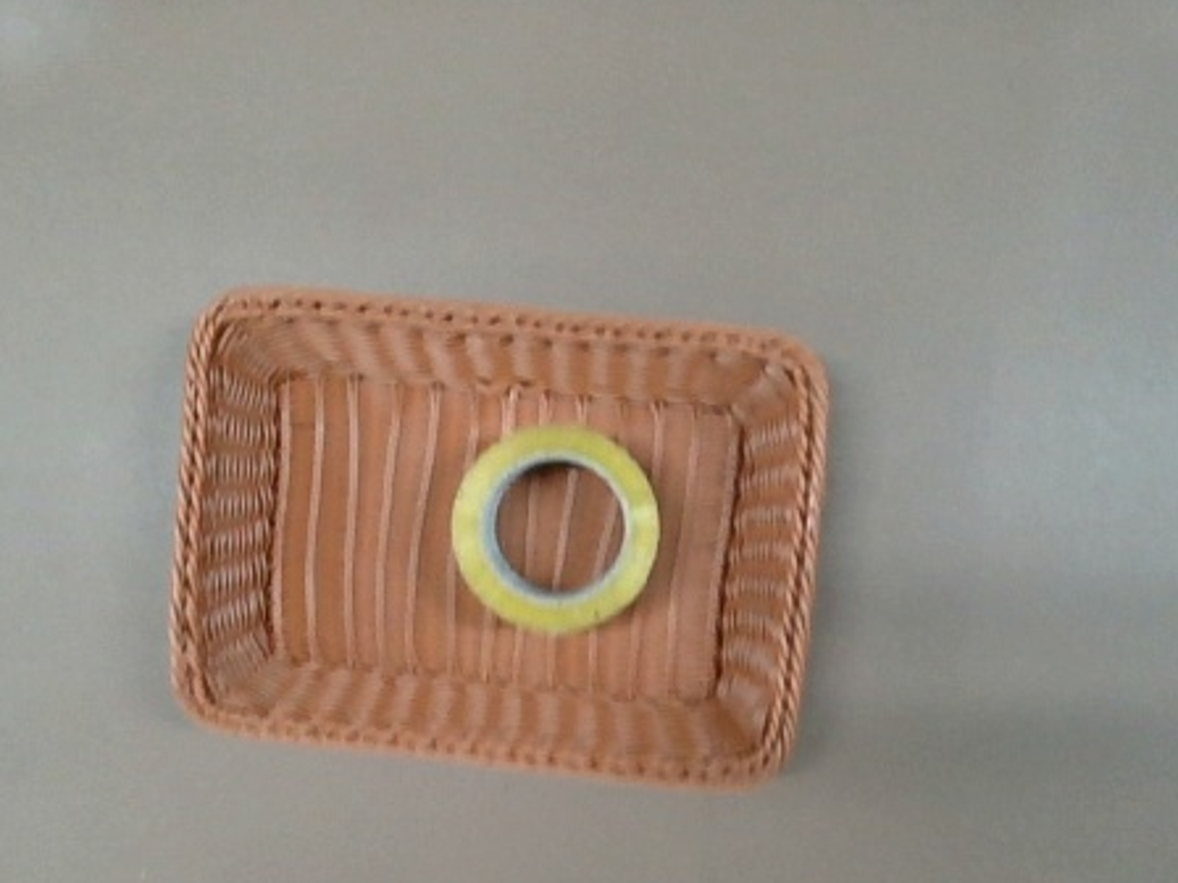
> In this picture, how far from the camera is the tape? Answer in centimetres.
~60.5cm
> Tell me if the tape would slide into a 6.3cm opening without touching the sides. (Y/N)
N
